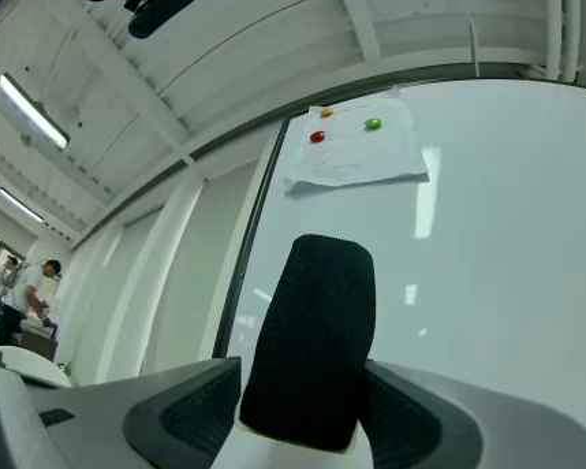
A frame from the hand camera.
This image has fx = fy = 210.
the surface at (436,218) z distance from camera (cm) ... 18.4
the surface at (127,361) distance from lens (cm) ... 108.5
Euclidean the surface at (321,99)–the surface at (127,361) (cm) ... 233.6
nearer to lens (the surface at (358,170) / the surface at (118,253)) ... surface at (358,170)
